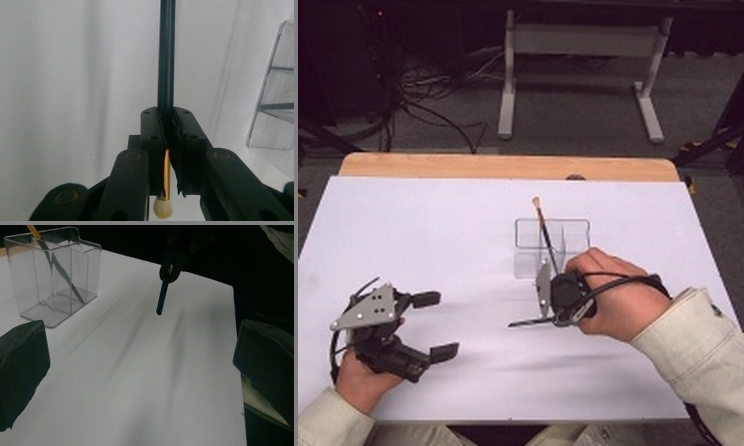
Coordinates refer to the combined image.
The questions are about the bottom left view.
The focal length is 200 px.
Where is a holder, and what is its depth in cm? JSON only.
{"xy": [53, 276], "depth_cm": 23.4}
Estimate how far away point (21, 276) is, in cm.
23.9
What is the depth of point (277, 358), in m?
0.069
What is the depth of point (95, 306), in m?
0.330
